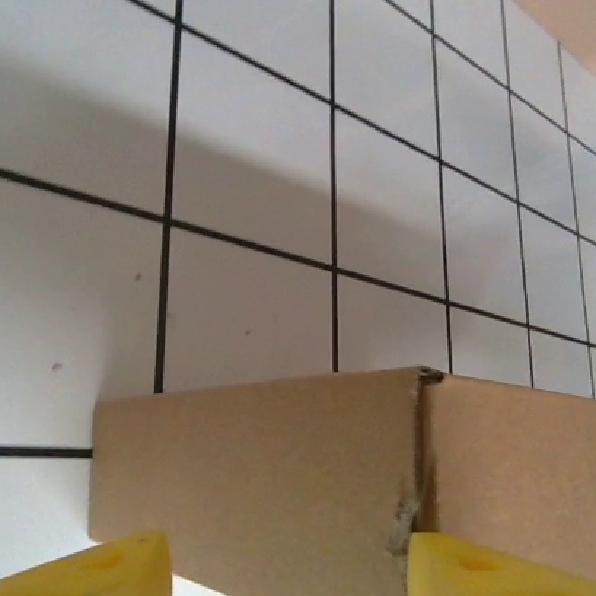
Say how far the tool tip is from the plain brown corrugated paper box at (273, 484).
3.8 cm.
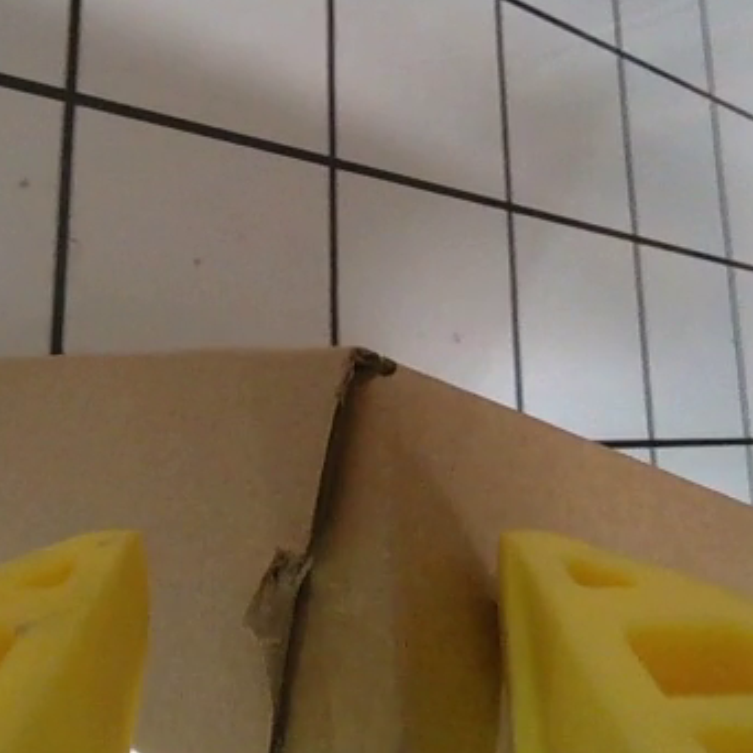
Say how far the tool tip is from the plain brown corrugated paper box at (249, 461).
2.4 cm.
